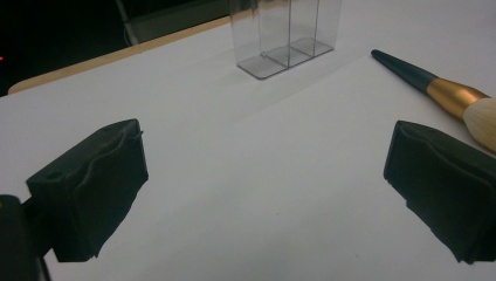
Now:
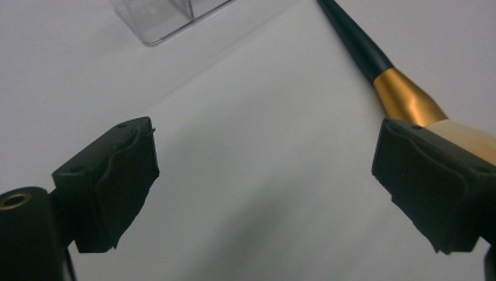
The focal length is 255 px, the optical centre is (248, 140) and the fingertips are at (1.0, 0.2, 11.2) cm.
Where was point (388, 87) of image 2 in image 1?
[438, 88]
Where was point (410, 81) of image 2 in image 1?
[454, 82]
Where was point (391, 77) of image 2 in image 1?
[438, 82]
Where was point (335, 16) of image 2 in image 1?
[387, 61]
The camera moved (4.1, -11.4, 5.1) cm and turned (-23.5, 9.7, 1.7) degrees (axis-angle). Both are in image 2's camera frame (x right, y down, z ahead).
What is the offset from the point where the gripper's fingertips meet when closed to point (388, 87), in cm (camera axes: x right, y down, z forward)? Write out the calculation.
Same point in image 1: (438, 88)
Lens distortion: small
With the camera's turn undone = (438, 88) rotated by (23.5, -9.7, -1.7) degrees = (402, -31)
Parallax in y = -31 - 87 = -118 px
Pixels from centre = -31 - 140 = -171 px
Depth = (focal length * move down - pixels from centre * move ahead) / parallax = (255 * (-11.4) - (-171) * 5.1) / (-118) = (-2907 - (-872.1)) / (-118) = -2034.9 / (-118) = 17.2 cm
Right of the camera = (x - centre x) * depth / focal length = (388 - 248) * 17.2 / 255 = 9.4 cm
Down from the camera = (y - centre y) * depth / focal length = (87 - 140) * 17.2 / 255 = -3.6 cm
From the fingertips = (right, down, depth) - fingertips = (9.4, -3.6, 17.2) - (1.0, 0.2, 11.2) = (8.4, -3.8, 6.0) cm
If I closed now, would that point be between the fingertips? no
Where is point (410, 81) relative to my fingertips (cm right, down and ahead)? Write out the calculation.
Same point in image 1: (454, 82)
Lens distortion: small
With the camera's turn undone = (454, 82) rotated by (23.5, -9.7, -1.7) degrees = (418, -37)
Parallax in y = -37 - 81 = -118 px
Pixels from centre = -37 - 140 = -177 px
Depth = (focal length * move down - pixels from centre * move ahead) / parallax = (255 * (-11.4) - (-177) * 5.1) / (-118) = (-2907 - (-902.7)) / (-118) = -2004.3 / (-118) = 17.0 cm
Right of the camera = (x - centre x) * depth / focal length = (410 - 248) * 17.0 / 255 = 10.8 cm
Down from the camera = (y - centre y) * depth / focal length = (81 - 140) * 17.0 / 255 = -3.9 cm
From the fingertips = (right, down, depth) - fingertips = (10.8, -3.9, 17.0) - (1.0, 0.2, 11.2) = (9.8, -4.1, 5.8) cm
If I closed now, would that point be between the fingertips? no
